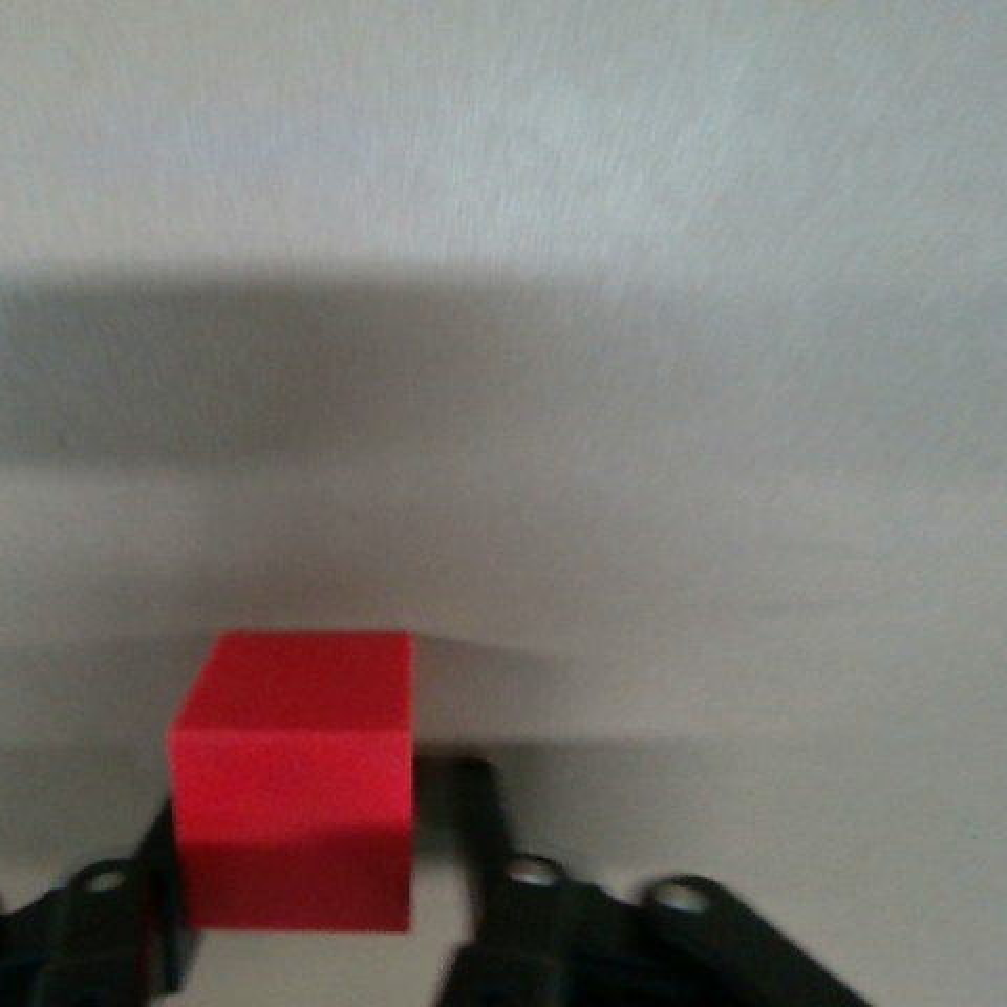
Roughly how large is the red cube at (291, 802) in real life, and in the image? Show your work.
Real size ≈ 4.5 cm
Edge pixels: (291, 634), (291, 928)
Size in the image = 928 - 634 = 294 px
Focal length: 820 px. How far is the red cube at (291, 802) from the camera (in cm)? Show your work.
Distance = focal length * real size / size in the image = 820 * 4.5 / 294 = 12.6 cm
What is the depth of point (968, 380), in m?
0.129
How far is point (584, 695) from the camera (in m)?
0.146
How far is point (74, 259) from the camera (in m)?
0.127
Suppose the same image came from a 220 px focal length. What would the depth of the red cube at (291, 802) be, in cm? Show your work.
Distance = focal length * real size / size in the image = 220 * 4.5 / 294 = 3.4 cm
